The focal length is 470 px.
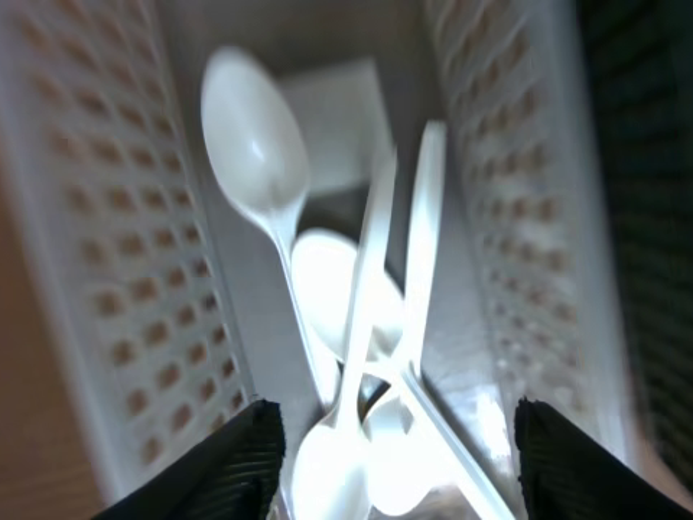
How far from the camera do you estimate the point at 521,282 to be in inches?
5.94

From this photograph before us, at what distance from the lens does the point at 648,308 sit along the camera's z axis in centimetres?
15.5

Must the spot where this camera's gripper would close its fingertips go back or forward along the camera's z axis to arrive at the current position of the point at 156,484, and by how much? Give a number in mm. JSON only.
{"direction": "back", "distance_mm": 31}

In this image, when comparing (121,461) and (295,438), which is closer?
(121,461)

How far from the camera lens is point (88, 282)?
12.0 cm

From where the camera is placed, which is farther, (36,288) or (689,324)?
(36,288)

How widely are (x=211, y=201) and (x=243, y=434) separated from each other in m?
0.135

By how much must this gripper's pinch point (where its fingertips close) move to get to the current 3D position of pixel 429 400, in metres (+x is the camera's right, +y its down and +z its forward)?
(0.027, 0.027, 0.104)

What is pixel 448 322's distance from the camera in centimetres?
19.8

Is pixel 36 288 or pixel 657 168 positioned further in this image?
pixel 36 288

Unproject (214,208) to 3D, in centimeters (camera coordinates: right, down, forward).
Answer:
(-5.3, -2.1, 19.7)

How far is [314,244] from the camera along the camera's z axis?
0.185 m

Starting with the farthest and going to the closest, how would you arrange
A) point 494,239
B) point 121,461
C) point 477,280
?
point 477,280
point 494,239
point 121,461

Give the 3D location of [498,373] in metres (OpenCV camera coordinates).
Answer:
(0.066, 0.049, 0.198)

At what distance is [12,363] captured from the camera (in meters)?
0.210

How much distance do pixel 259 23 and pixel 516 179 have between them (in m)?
0.120

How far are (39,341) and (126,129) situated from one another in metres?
0.111

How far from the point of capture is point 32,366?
210 mm

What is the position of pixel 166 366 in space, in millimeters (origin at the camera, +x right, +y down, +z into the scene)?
(-53, 32, 146)

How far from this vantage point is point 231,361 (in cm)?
19.3

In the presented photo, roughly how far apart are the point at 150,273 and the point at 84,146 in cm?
4.0

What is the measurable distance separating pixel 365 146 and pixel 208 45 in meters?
0.073

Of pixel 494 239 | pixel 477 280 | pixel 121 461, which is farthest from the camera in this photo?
pixel 477 280

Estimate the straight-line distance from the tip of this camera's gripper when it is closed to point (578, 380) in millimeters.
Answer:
59

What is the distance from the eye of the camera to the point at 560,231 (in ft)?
0.373

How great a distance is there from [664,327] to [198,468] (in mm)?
152

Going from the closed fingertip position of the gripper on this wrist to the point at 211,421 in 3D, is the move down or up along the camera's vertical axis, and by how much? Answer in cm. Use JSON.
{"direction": "down", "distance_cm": 2.1}
